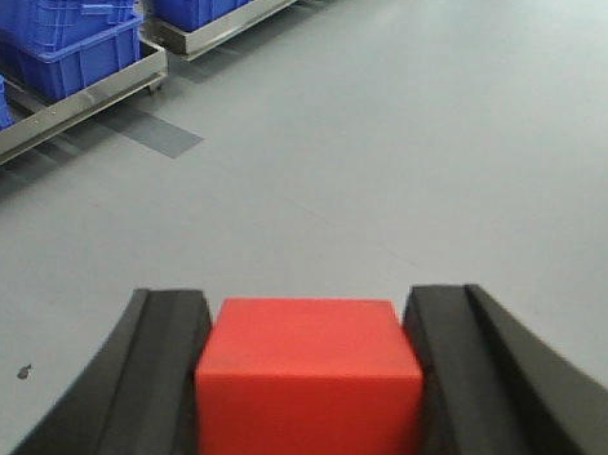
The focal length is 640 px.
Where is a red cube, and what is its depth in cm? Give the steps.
Pixel: (309, 384)
Opposite edges: (196, 392), (421, 392)
Apparent span = 421 - 196 = 225 px
Real span ≈ 3.3 cm
Depth = focal length · real span / apparent span = 640 · 3.3 / 225 = 9.4 cm
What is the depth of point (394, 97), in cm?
218.0
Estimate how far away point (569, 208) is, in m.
1.684
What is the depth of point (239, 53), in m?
2.524
